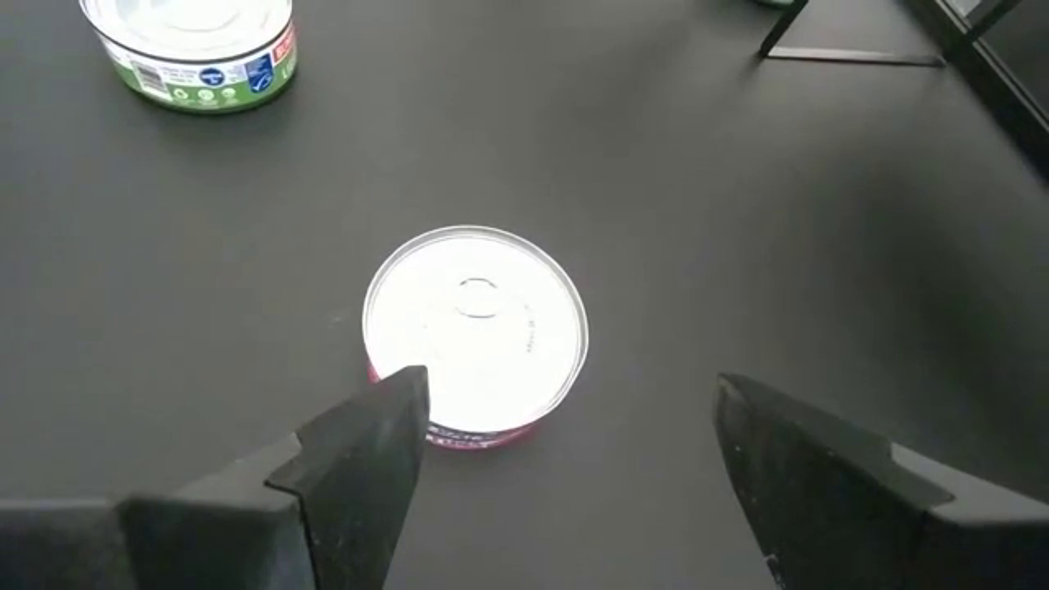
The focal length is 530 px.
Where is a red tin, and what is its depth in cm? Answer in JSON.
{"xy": [476, 335], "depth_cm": 20.0}
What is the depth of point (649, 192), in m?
0.302
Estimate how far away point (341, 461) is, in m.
0.067
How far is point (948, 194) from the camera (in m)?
0.374
